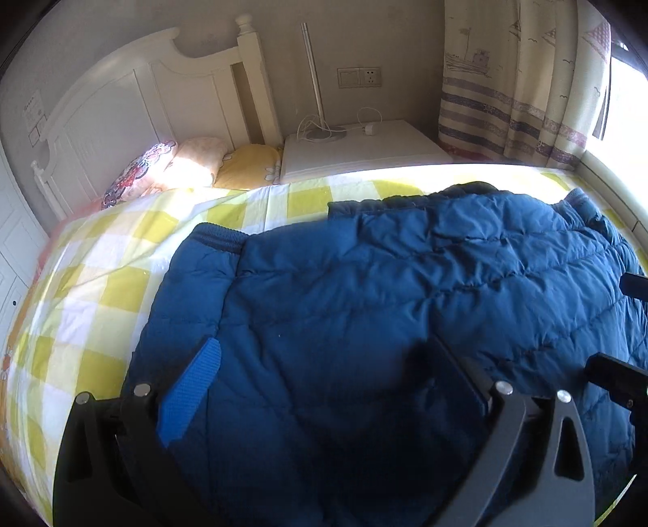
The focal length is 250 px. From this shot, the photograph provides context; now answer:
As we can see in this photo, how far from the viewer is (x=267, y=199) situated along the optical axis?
12.65 inches

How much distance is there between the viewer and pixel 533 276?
0.124m

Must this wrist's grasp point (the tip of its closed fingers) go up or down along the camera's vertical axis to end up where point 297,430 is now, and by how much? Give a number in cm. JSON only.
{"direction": "down", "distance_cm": 4.5}

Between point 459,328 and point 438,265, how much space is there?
43mm

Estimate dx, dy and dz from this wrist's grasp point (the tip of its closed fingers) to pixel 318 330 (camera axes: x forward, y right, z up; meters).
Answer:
(0.002, -0.003, 0.000)

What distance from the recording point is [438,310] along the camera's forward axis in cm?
12.6

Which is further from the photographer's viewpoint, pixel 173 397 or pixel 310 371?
pixel 310 371

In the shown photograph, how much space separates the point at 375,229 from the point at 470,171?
0.860 feet

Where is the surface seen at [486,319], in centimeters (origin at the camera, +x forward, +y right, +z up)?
(11.5, 9.0, -2.9)

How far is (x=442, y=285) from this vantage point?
0.445ft

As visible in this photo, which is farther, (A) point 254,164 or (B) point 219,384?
(A) point 254,164

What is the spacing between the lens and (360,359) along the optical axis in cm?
11.9

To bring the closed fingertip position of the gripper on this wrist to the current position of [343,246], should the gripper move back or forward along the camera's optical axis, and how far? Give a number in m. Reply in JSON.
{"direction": "forward", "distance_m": 0.041}

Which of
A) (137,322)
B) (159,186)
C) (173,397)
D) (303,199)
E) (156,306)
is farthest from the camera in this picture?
(159,186)

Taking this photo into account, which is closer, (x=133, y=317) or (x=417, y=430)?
(x=417, y=430)

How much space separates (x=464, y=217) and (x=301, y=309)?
0.135 meters

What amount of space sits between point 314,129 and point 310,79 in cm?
21.3

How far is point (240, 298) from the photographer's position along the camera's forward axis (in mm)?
158

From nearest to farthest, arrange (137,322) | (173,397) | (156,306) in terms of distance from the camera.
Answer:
(173,397), (156,306), (137,322)

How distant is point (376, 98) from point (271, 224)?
2.865 ft

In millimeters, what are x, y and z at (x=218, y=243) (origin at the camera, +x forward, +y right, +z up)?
(194, -87, 19)

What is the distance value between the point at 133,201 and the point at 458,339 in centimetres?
46.8

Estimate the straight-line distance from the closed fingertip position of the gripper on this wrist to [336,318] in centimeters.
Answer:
1.1

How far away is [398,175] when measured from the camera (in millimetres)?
322

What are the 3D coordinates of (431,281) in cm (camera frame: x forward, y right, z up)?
(13.8, 6.3, -0.9)

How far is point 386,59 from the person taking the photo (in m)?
0.697

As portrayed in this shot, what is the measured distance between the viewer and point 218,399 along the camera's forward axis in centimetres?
11.5
